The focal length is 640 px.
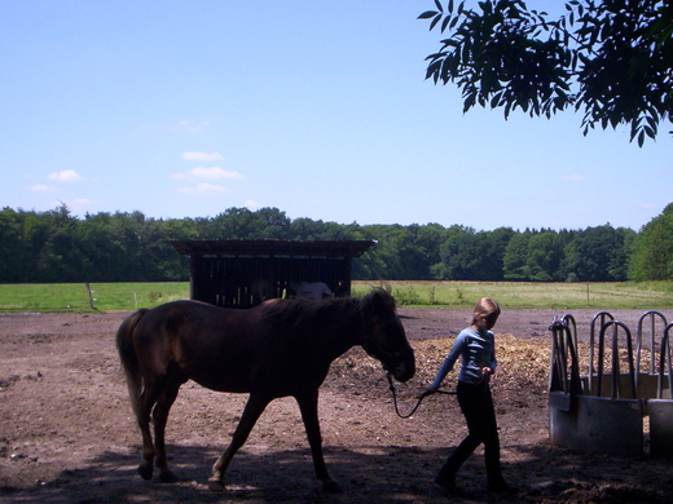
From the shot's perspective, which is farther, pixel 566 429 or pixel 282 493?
pixel 566 429

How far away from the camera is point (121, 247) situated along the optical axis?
75.0 metres

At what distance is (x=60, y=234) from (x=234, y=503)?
250 ft

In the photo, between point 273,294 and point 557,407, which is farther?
point 273,294

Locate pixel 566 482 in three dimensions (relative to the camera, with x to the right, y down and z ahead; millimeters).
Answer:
(1801, 1808, 5016)

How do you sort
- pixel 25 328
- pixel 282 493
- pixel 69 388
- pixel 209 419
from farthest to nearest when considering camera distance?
pixel 25 328
pixel 69 388
pixel 209 419
pixel 282 493

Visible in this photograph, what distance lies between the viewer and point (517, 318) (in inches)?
944

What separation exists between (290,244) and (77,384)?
9415mm

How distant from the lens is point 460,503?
15.3ft

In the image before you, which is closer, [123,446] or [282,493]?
[282,493]

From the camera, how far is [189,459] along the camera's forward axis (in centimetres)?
630

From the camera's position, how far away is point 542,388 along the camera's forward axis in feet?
33.7

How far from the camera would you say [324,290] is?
20.2m

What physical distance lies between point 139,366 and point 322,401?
3915 mm

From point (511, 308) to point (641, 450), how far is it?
24466 mm

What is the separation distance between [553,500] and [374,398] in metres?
5.10

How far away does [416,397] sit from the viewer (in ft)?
31.8

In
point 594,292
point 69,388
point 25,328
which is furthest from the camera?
point 594,292

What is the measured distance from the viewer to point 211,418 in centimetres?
824

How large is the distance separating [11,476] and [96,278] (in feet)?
236

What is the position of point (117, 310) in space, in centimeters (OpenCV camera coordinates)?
(-918, 246, 2739)

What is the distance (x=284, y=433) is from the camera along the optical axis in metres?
7.48

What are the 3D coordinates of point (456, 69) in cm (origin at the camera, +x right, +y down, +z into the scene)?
(118, -181, 621)
